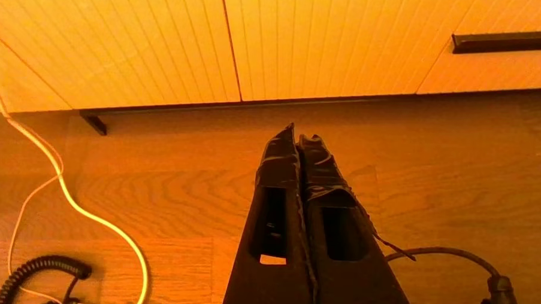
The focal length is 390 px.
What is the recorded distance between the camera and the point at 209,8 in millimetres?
495

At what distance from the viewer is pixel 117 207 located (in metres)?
0.807

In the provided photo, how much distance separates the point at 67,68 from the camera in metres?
0.596

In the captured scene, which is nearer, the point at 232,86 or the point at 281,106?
the point at 232,86

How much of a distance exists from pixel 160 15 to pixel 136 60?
113mm

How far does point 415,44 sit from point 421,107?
30.2 centimetres

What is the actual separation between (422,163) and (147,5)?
60.7 cm

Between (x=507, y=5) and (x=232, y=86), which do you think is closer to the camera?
(x=507, y=5)

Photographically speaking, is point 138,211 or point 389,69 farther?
point 138,211

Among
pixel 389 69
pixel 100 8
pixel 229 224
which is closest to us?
pixel 100 8

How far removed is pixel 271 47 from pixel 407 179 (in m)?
0.415

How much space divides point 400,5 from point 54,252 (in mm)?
777

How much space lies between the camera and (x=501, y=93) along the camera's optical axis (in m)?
0.855

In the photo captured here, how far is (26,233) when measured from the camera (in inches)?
31.44

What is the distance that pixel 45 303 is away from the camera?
74.6cm

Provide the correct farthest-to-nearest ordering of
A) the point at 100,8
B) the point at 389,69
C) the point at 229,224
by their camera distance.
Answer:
the point at 229,224 > the point at 389,69 > the point at 100,8

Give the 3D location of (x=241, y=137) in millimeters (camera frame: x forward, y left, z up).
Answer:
(853, 65, 30)

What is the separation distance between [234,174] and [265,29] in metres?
0.365

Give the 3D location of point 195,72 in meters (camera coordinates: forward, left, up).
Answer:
(0.627, 0.121, 0.128)

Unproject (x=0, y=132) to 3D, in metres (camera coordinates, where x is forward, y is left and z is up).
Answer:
(0.882, 0.629, 0.045)

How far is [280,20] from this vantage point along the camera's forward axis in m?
0.522

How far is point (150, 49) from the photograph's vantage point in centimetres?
56.2

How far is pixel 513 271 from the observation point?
0.728 m
